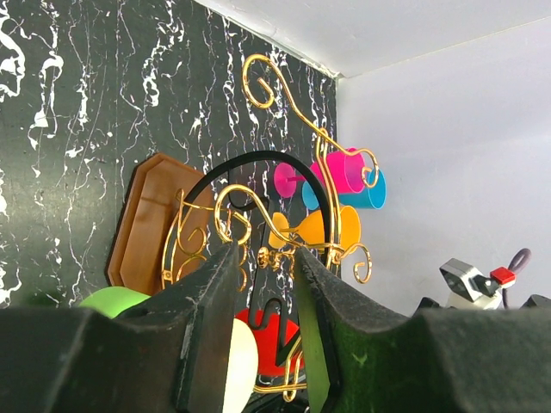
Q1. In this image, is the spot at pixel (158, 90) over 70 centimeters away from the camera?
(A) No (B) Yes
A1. A

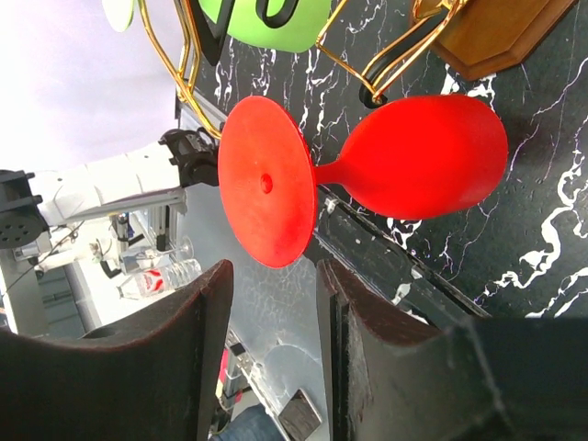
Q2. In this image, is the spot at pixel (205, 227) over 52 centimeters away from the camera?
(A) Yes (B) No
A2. A

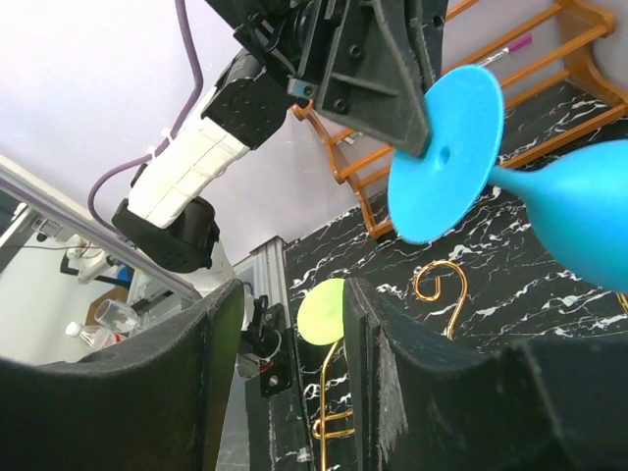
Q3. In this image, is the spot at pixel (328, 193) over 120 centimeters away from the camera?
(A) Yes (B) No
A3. B

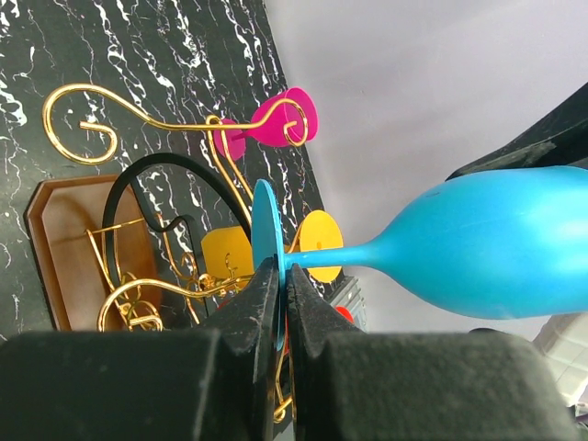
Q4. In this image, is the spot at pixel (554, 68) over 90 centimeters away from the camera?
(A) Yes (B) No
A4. B

